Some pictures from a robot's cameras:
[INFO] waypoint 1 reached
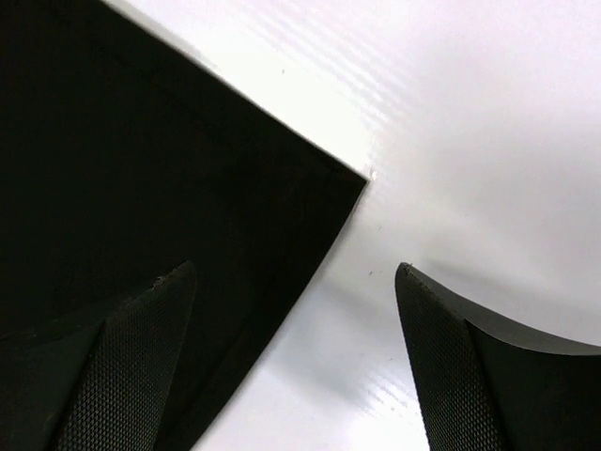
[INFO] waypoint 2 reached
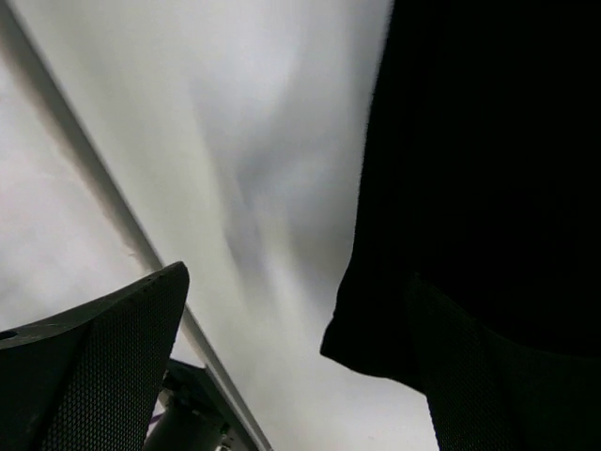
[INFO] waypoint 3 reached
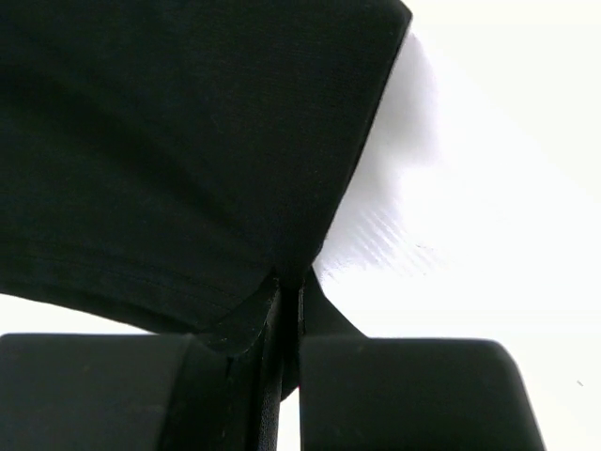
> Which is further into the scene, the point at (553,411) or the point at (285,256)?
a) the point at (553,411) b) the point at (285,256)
a)
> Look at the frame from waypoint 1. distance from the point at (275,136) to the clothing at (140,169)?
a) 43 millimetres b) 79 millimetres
b)
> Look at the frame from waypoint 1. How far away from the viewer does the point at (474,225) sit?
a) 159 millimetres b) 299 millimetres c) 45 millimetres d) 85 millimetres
a)
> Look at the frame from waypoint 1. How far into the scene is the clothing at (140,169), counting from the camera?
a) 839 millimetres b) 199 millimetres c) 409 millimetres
b)
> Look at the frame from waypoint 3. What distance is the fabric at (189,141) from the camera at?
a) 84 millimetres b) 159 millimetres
b)
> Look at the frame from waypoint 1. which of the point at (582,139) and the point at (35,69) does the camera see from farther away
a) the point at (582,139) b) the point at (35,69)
b)
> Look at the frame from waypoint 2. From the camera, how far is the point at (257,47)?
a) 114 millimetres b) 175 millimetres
a)
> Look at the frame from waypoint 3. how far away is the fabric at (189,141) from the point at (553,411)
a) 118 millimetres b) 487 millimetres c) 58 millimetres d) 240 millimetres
d)
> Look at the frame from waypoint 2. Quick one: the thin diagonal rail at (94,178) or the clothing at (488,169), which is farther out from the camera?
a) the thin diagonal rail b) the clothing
a)
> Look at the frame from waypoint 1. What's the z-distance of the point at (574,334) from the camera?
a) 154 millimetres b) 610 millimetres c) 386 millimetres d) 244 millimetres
a)
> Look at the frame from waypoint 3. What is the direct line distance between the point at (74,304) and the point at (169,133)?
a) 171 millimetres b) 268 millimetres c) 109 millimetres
c)
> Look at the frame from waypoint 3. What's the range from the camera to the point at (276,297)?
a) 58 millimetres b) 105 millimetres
b)
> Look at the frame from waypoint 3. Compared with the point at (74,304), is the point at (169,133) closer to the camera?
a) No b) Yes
b)
